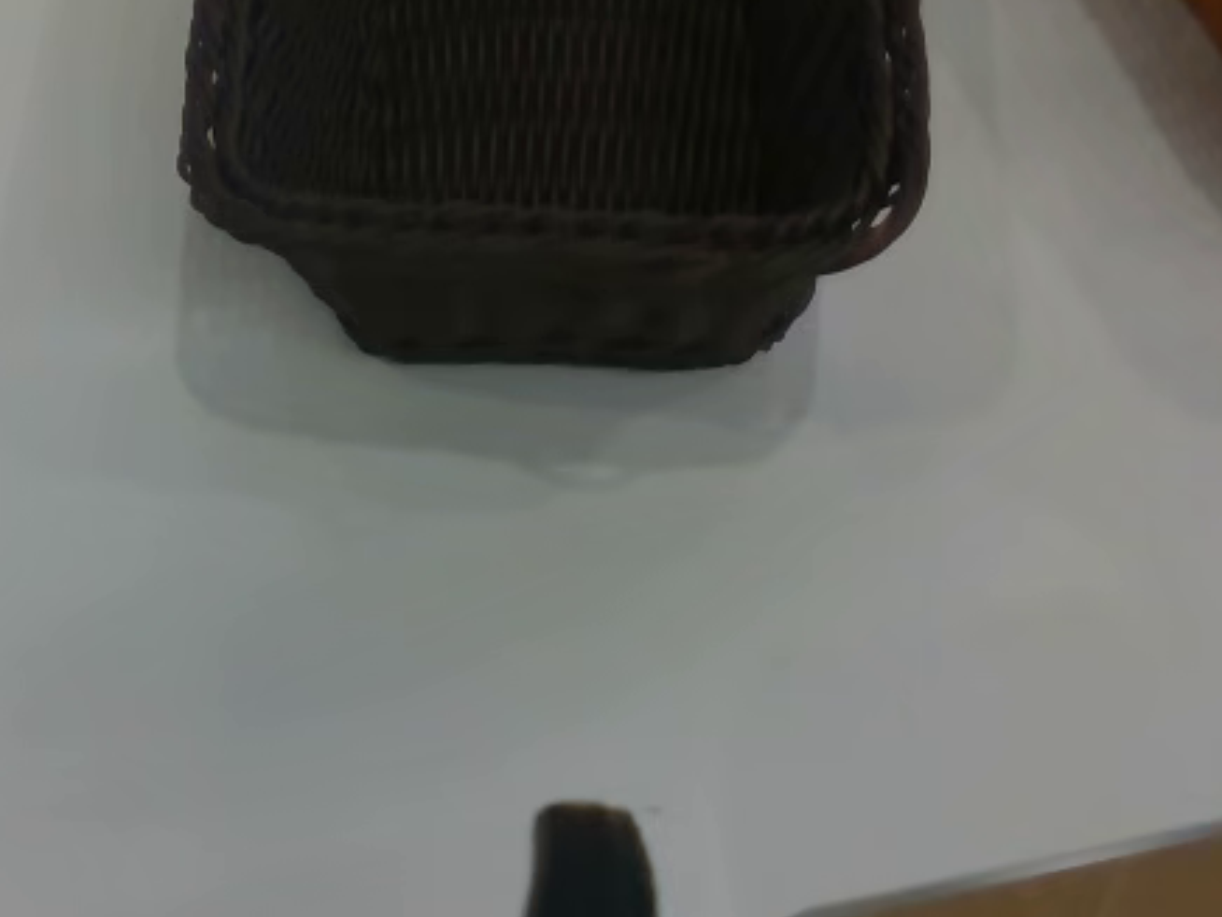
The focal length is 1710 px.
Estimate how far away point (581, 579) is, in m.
0.521
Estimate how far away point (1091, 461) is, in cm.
54.2
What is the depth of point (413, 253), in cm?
44.9
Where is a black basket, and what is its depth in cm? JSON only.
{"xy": [559, 96], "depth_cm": 59.4}
